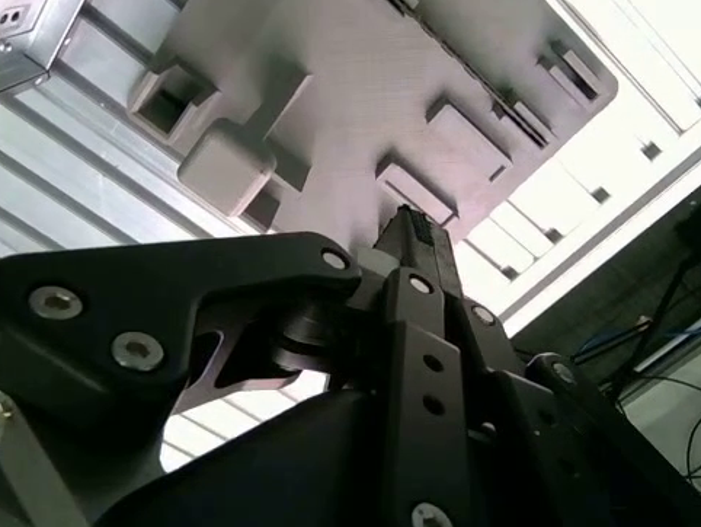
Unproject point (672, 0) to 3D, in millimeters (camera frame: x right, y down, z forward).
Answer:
(176, -144, 309)

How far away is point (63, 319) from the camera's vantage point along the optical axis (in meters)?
0.076

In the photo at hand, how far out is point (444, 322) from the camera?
113 mm

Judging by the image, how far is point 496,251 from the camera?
39.6cm

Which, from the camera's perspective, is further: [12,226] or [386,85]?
[12,226]

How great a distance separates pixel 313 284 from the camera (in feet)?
0.357

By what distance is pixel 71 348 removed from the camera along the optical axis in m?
0.073

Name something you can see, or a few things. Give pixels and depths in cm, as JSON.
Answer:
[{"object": "tray", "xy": [348, 67], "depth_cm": 33.5}]

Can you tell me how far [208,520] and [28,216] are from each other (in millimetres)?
406

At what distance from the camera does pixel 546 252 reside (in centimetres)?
39.5

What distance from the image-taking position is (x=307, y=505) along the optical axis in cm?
6.9

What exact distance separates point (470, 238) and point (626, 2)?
0.542ft

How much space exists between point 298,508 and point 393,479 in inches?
0.47

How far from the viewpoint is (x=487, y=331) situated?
118 mm

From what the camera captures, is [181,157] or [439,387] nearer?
[439,387]

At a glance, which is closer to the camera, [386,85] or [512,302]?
[386,85]

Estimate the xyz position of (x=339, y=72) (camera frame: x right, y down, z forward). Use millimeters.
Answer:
(-6, -110, 337)

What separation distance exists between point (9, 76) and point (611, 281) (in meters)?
1.289
